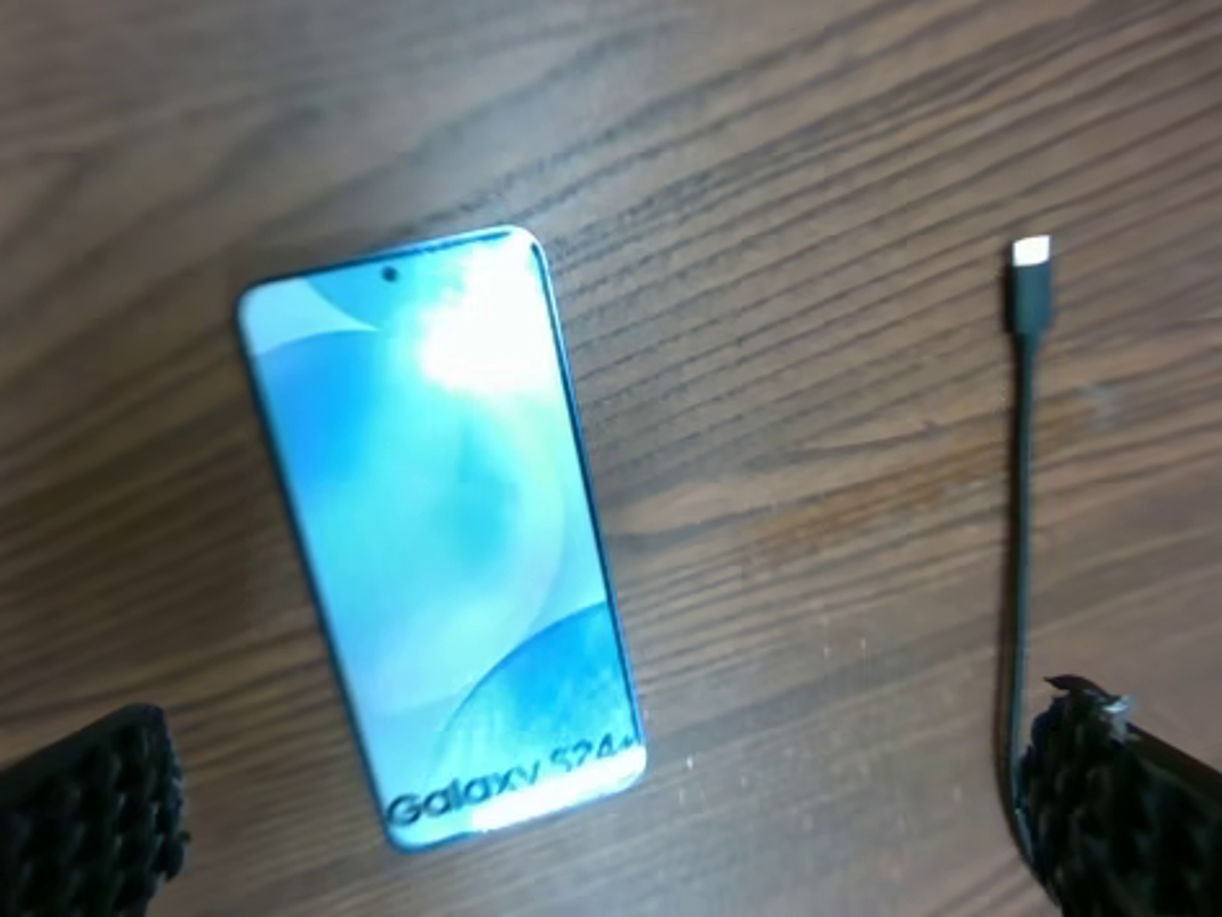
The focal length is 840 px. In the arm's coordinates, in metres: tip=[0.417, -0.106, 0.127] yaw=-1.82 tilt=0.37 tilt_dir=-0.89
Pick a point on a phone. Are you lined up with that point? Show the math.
Phone: at (401, 339)
Spot straight below the gripper: (464, 507)
Gap right in the image ≈ -0.015 m
Gap up in the image ≈ 0.043 m
Image right, in the arm's axes = (cos(yaw), sin(yaw)) = (cos(-1.82), sin(-1.82)) = (-0.247, -0.969)
Image up, in the arm's axes = (-sin(yaw), cos(yaw)) = (0.969, -0.247)
Move = gap right × image right + gap up × image up = -0.015 × (-0.247, -0.969) + 0.043 × (0.969, -0.247) = (0.045, 0.004) m
Target = tip + move = (0.417, -0.106) + (0.045, 0.004) = (0.462, -0.102) m
Distance to move = √(0.045² + 0.004²) = 0.045 m
Lined up (within 0.02 m)? 0.045 ≥ 0.02, so no
